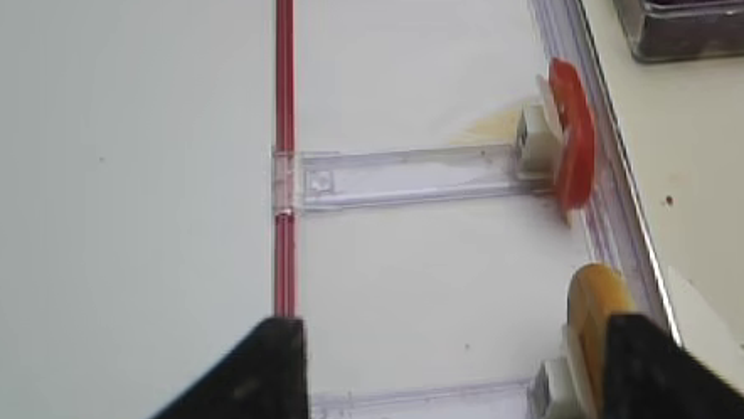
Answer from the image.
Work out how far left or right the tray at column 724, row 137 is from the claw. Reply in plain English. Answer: 16.0 centimetres to the right, more or less.
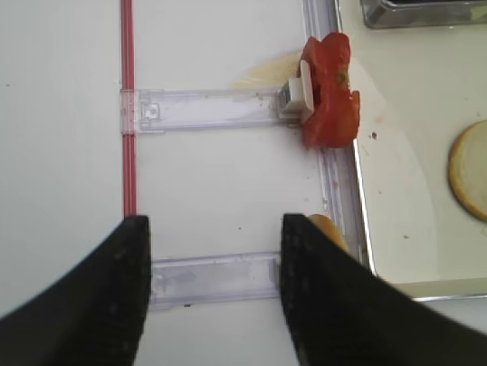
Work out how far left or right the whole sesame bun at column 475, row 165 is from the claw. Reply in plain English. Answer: 21.5 centimetres to the right, more or less.
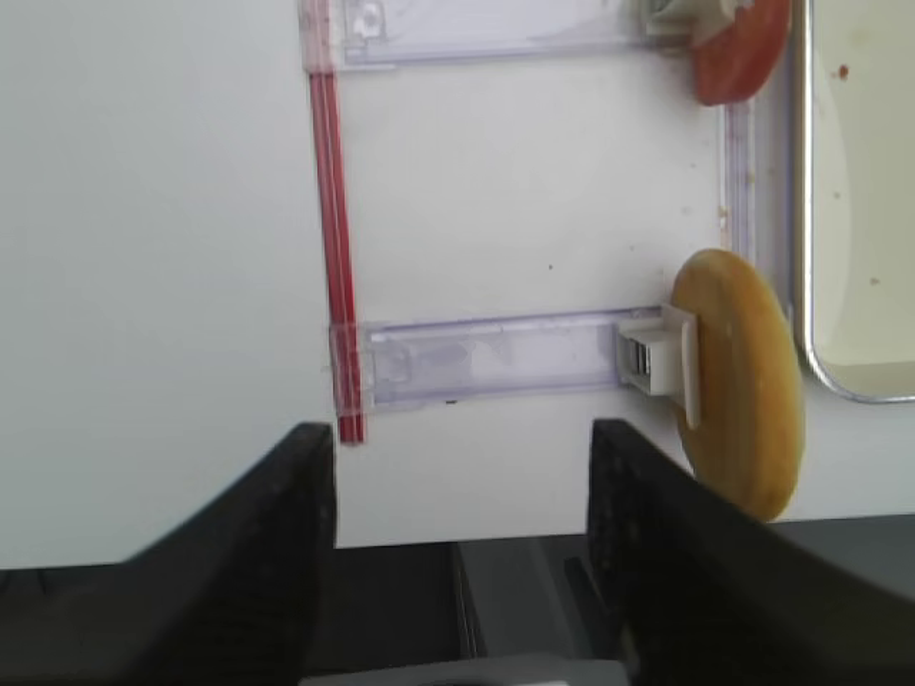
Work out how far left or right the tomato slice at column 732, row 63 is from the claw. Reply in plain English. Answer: 9.4 centimetres to the right, more or less.
